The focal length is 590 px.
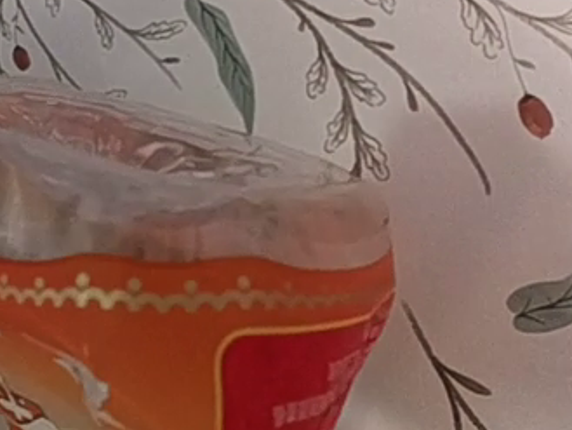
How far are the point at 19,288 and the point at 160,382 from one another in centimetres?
2.2

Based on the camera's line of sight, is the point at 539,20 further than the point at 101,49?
No

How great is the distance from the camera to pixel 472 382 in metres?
0.112

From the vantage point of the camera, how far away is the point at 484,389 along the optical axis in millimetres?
111

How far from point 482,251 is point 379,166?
0.026 metres

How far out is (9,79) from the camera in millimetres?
145

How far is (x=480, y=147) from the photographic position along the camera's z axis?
10.7cm

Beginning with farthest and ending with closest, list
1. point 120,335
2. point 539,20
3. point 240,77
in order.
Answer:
point 240,77, point 539,20, point 120,335

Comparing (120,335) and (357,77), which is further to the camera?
(357,77)

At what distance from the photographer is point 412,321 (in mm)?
116

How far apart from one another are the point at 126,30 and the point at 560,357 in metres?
0.119

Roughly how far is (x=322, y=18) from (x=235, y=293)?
2.77 inches

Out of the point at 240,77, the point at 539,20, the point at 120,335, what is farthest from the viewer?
the point at 240,77

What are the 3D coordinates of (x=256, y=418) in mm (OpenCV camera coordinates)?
(-3, 24, 66)

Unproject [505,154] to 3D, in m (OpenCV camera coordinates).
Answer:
(0.041, -0.011, 0.105)

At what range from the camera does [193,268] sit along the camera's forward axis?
6.5 cm

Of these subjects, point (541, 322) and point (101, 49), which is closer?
point (541, 322)

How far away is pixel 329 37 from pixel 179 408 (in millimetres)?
79

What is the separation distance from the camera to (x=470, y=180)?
0.108m

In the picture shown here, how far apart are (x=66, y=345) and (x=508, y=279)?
80 mm

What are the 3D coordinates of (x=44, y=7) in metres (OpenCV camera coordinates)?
(-0.063, -0.056, 0.142)

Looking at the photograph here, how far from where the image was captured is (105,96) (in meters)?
0.136

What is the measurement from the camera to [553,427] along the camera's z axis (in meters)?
0.106
